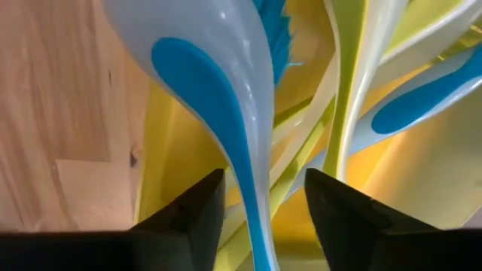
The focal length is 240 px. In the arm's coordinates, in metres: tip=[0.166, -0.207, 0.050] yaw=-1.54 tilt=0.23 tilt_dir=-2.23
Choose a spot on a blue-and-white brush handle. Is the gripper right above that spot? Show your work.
Blue-and-white brush handle: pixel (219, 113)
Going straight down, the gripper lands at: (245, 118)
Error right in the image ≈ -0.021 m
Error up in the image ≈ 0.037 m
Image right, in the arm's axes = (cos(yaw), sin(yaw)) = (cos(-1.54), sin(-1.54)) = (0.031, -1.000)
Image up, in the arm's axes = (-sin(yaw), cos(yaw)) = (1.000, 0.031)
Move = error right × image right + error up × image up = -0.021 × (0.031, -1.000) + 0.037 × (1.000, 0.031) = (0.036, 0.022) m
Target = tip + move = (0.166, -0.207) + (0.036, 0.022) = (0.202, -0.185) m
Distance to move = √(0.036² + 0.022²) = 0.042 m
Lined up (within 0.02 m)? 0.042 ≥ 0.02, so no
